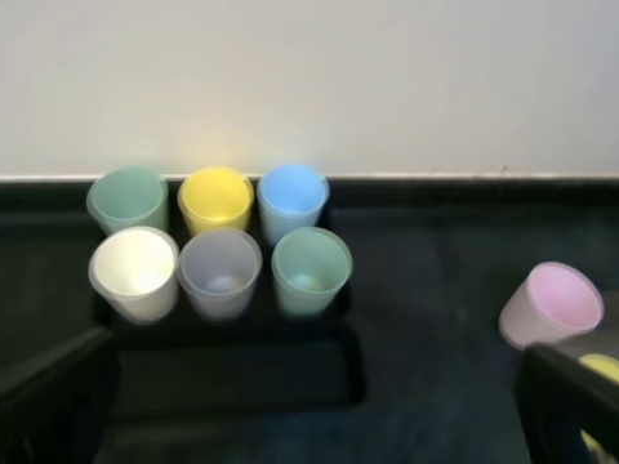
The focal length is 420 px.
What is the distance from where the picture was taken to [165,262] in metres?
0.401

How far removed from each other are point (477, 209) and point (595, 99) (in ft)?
0.621

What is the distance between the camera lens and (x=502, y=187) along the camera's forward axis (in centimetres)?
57.4

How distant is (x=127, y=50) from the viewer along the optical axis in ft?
1.145

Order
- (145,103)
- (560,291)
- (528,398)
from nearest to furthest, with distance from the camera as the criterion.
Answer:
(528,398), (145,103), (560,291)

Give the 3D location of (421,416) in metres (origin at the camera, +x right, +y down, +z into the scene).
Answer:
(0.112, 0.186, 0.422)

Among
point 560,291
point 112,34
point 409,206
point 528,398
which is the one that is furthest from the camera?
point 409,206

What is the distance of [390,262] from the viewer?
1.727 ft

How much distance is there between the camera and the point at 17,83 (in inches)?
14.18

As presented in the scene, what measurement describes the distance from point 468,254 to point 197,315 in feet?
1.151

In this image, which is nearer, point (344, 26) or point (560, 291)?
point (344, 26)

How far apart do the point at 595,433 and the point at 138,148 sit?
451 mm

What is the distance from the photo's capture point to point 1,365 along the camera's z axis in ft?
1.266

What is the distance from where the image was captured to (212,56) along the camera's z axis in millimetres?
365

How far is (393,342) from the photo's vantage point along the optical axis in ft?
1.523

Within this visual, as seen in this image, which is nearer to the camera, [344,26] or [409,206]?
[344,26]

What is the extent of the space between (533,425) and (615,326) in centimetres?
55.0

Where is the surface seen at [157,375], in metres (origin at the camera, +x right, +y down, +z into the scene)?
(-0.149, 0.141, 0.404)

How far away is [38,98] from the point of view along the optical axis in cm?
37.5

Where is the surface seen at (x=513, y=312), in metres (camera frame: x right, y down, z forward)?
(0.221, 0.087, 0.459)

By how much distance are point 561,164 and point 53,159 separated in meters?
0.625

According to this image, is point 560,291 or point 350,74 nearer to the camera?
point 350,74

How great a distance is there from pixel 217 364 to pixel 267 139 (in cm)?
24.2
